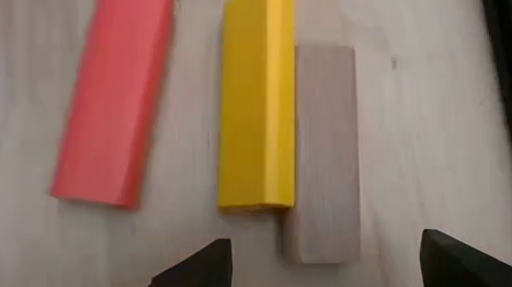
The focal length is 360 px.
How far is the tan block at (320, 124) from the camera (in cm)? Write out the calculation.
Physical span ≈ 6.9 cm
Opposite edges: (320, 45), (320, 263)
Apparent span = 263 − 45 = 218 px
Depth = focal length × physical span ÷ apparent span = 360 × 6.9 ÷ 218 = 11.4 cm
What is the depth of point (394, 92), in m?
0.132
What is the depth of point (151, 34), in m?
0.106
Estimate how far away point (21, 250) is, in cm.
10.6
